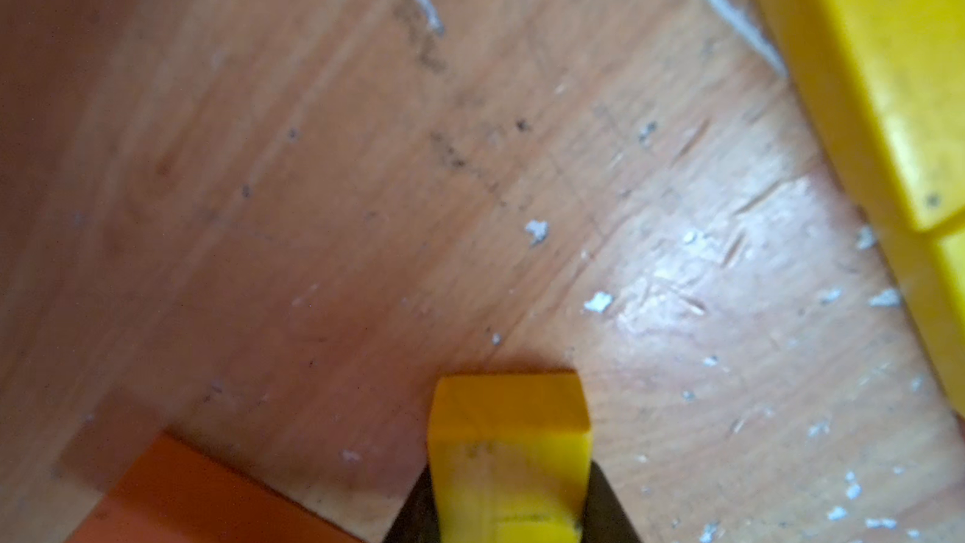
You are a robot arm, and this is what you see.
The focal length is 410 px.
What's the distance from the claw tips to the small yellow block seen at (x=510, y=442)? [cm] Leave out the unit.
3.1
